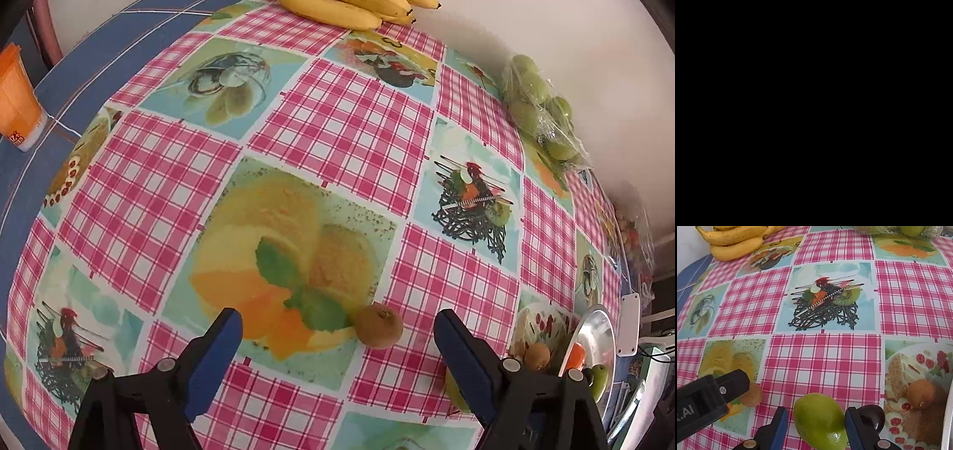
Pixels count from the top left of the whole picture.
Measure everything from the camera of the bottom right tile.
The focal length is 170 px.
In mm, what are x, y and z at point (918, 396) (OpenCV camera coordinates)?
(82, 43, 114)

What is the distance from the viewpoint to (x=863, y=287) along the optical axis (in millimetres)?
205

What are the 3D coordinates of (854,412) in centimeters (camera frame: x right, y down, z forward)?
(2.5, 4.6, 9.9)

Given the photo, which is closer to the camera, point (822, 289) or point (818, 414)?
point (818, 414)

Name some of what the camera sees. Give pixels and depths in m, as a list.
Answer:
- dark cherry (877, 416): 0.118 m
- green mango (821, 424): 0.109 m

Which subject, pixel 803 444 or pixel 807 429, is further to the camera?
pixel 803 444

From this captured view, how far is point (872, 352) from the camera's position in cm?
16.3

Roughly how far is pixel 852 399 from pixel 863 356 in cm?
4.3

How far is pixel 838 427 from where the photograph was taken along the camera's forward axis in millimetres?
110

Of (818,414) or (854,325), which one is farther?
(854,325)

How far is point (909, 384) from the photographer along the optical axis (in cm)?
13.8

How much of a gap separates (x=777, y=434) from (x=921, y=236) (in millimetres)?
355

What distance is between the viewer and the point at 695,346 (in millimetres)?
240

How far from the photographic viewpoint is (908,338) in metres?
0.159

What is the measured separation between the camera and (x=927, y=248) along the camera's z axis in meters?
0.219

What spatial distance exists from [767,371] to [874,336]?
0.118 m

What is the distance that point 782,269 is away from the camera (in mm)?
265

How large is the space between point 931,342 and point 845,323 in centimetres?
9.4
